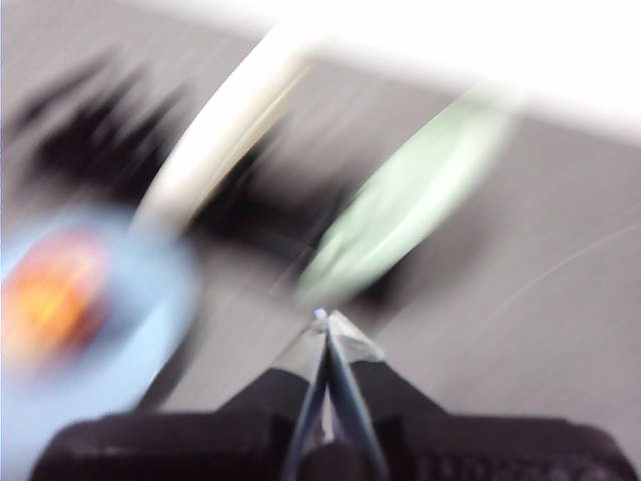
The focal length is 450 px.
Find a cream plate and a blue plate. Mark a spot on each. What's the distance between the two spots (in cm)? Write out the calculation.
Cream plate: at (215, 131), depth: about 31.5 cm
Blue plate: at (151, 291), depth: about 38.5 cm
Gap across the image: about 13.9 cm
Depth gap = 38.5 - 31.5 = 7.0 cm
Total distance = sqrt(gap across the image^2 + depth gap^2) = sqrt(13.9^2 + 7.0^2) = 15.6 cm
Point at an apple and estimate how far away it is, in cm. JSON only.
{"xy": [50, 291], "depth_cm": 30.7}
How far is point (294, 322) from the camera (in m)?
0.395
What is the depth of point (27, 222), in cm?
44.0
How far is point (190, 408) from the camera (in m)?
0.333
